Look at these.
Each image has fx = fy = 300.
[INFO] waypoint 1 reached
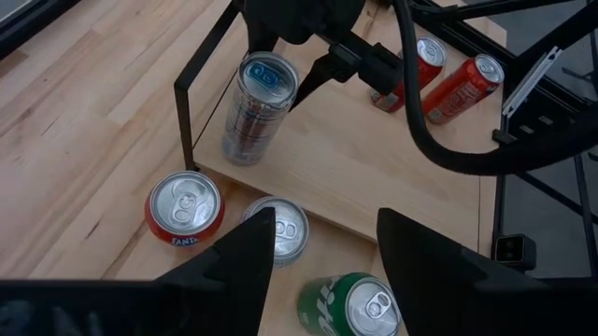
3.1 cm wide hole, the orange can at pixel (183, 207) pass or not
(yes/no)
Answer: No.
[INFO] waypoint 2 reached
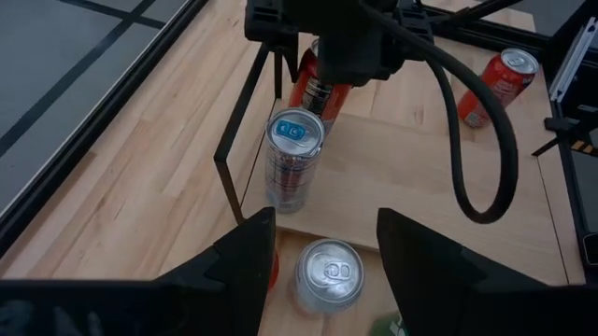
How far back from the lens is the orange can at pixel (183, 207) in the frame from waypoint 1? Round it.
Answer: It's roughly 25 cm from the lens.
